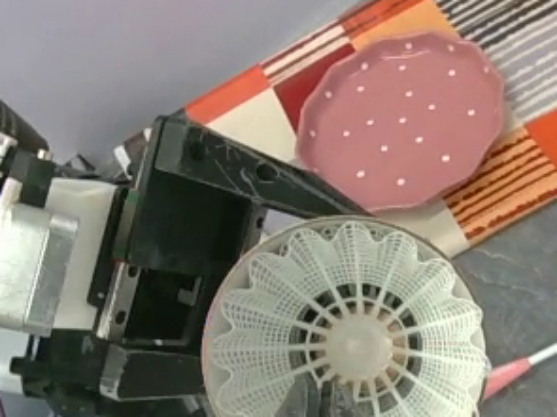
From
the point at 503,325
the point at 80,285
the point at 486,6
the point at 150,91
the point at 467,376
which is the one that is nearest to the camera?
the point at 467,376

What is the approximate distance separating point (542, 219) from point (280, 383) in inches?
18.65

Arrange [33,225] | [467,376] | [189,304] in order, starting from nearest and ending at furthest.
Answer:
[467,376]
[33,225]
[189,304]

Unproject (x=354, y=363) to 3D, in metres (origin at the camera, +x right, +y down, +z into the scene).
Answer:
(0.018, 0.038, 0.176)

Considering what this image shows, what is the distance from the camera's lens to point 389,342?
176 mm

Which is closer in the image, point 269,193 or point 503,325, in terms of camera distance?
point 269,193

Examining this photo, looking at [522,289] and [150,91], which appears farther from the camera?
[150,91]

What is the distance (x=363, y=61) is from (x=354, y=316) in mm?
590

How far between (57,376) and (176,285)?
26.8 cm

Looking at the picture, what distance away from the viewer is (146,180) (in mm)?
277

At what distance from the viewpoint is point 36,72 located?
30.95 inches

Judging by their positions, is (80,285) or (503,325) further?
(503,325)

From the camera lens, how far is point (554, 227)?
0.585 m

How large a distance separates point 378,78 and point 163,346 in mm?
490

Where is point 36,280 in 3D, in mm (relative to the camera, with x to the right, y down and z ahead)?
(-80, 24, 249)

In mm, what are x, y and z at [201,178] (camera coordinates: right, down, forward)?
(-28, -11, 280)

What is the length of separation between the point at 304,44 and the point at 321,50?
0.023 meters

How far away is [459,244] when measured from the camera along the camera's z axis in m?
0.605

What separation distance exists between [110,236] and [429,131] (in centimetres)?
44.5

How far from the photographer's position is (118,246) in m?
0.277

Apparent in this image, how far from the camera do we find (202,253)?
29.9 cm

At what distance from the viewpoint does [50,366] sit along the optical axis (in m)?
0.523

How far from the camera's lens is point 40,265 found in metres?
0.250
